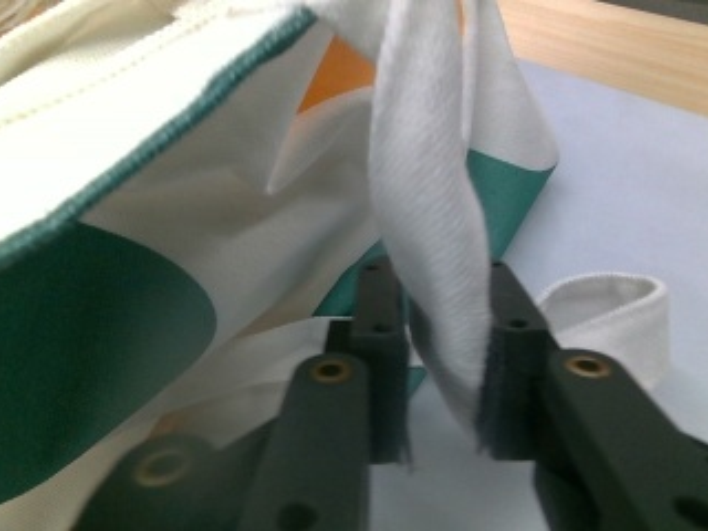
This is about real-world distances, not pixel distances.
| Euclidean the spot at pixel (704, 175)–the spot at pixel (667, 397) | 110 mm |
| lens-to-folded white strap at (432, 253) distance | 78 mm |
